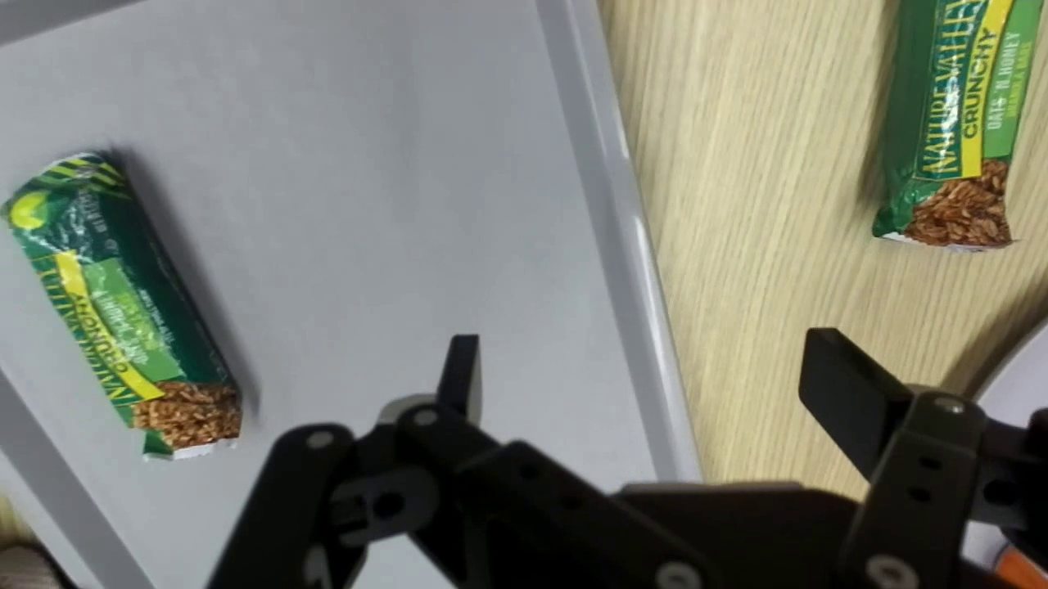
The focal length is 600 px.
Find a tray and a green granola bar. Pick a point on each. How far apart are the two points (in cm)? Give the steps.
Tray: pixel (368, 205), depth ~ 24.0 cm
Green granola bar: pixel (124, 311), depth ~ 22.7 cm
Offset across the image ~ 9.9 cm
Depth offset = 24.0 - 22.7 = 1.3 cm
Distance = sqrt(offset across the image**2 + depth offset**2) = sqrt(9.9**2 + 1.3**2) = 10.0 cm
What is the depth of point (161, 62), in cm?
21.9
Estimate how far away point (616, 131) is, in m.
0.218
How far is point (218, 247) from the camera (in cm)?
24.5
